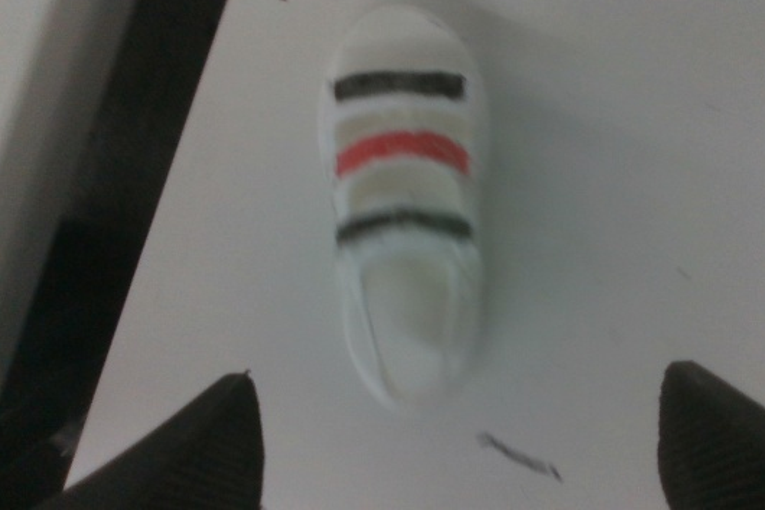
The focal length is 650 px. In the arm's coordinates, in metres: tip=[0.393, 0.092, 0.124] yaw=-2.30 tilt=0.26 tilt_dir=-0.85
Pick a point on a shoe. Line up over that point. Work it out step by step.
Shoe: at (406, 220)
Going straight down, the gripper lands at: (447, 315)
Gap right in the picture ≈ -0.011 m
Gap up in the picture ≈ 0.029 m
Picture right, in the arm's axes = (cos(yaw), sin(yaw)) = (cos(-2.30), sin(-2.30)) = (-0.666, -0.746)
Picture up, in the arm's axes = (-sin(yaw), cos(yaw)) = (0.746, -0.666)
Move = gap right · picture right + gap up · picture up = -0.011 · (-0.666, -0.746) + 0.029 · (0.746, -0.666) = (0.029, -0.011) m
Target = tip + move = (0.393, 0.092) + (0.029, -0.011) = (0.422, 0.081) m
Length of the move = √(0.029² + (-0.011)²) = 0.031 m
Already lined up (within 0.02 m)? 0.031 ≥ 0.02, so no
